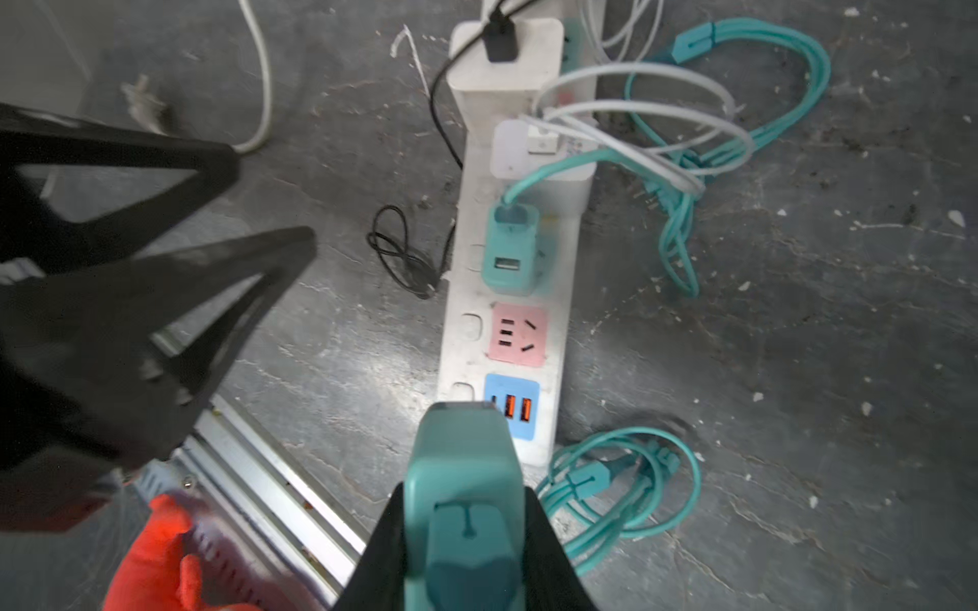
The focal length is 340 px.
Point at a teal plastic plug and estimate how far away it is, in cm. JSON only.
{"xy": [507, 261], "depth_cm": 17.2}
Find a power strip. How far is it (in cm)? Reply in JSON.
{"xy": [507, 370], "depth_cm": 21.3}
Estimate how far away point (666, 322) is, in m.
0.217
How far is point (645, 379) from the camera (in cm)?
21.9
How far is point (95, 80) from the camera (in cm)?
38.5
